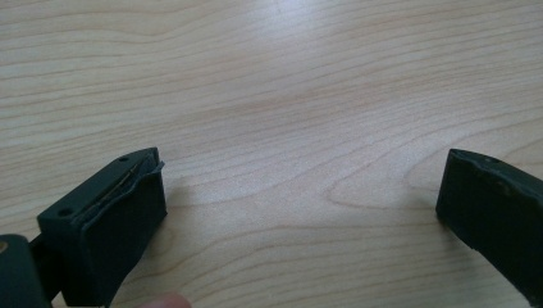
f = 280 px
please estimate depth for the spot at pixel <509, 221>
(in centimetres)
6.3 centimetres.
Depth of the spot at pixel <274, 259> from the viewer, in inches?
3.6 inches.
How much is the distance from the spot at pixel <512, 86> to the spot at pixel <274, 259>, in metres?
0.123 metres.
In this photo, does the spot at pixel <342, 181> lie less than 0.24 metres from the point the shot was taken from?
Yes.
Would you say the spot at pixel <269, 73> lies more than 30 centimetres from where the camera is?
No.
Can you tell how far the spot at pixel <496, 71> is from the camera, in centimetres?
12.1 centimetres.
